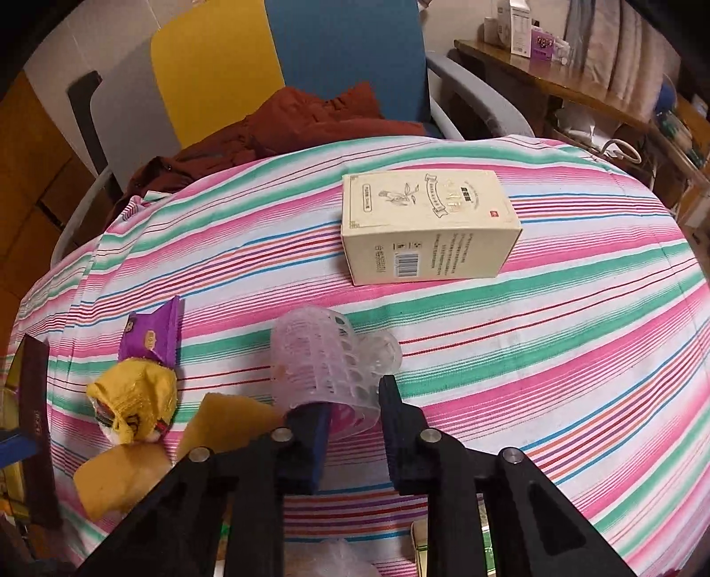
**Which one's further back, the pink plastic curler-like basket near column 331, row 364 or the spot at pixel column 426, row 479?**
The pink plastic curler-like basket near column 331, row 364.

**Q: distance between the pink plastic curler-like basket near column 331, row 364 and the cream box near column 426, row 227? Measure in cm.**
7.9 centimeters

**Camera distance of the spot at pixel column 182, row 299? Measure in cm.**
That's 19.3 centimeters.

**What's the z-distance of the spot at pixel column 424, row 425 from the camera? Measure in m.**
0.086 meters or so.

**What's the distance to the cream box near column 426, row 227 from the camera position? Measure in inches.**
Estimated at 5.0 inches.

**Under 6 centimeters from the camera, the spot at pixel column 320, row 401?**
No.

